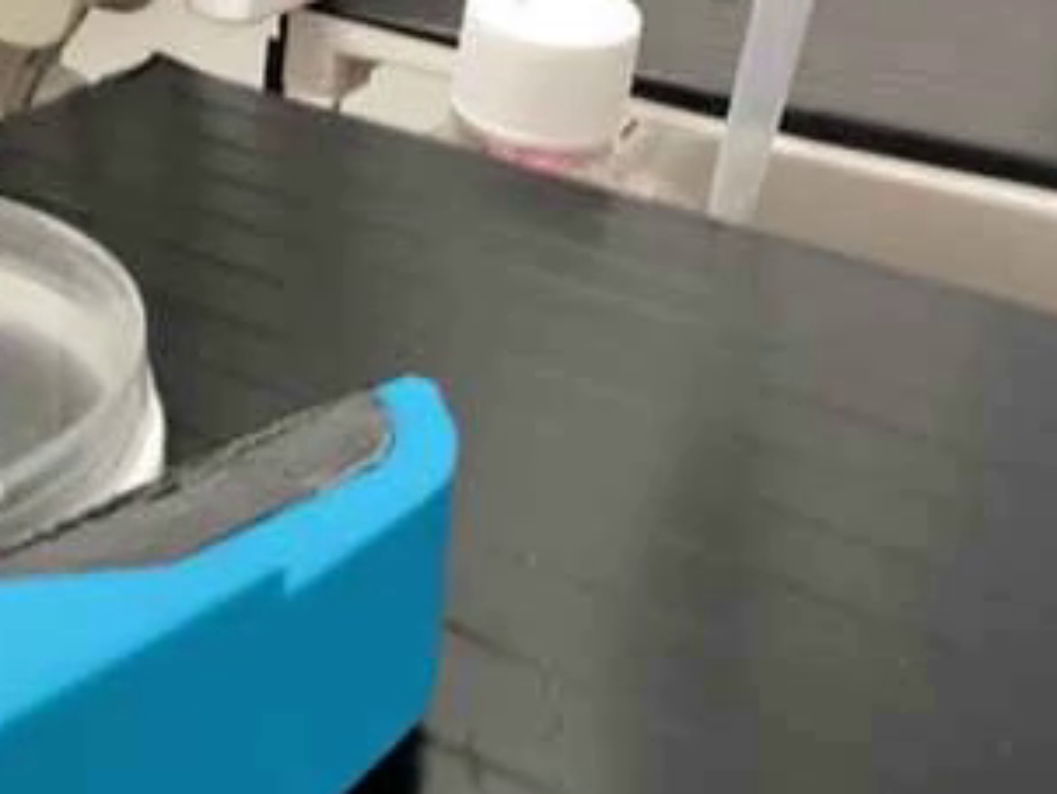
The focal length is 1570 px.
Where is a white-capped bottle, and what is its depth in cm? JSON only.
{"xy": [547, 64], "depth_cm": 33.8}
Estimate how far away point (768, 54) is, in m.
0.337
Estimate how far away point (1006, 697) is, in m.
0.192
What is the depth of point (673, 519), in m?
0.221
